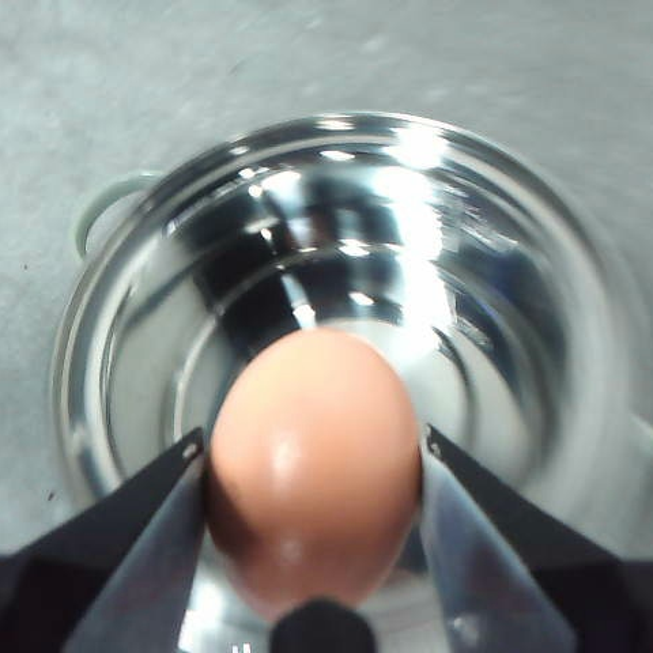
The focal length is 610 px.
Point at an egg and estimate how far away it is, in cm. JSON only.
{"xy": [312, 476], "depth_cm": 10.3}
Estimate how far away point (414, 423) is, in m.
0.121
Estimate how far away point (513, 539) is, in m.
0.086
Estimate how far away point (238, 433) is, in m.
0.111
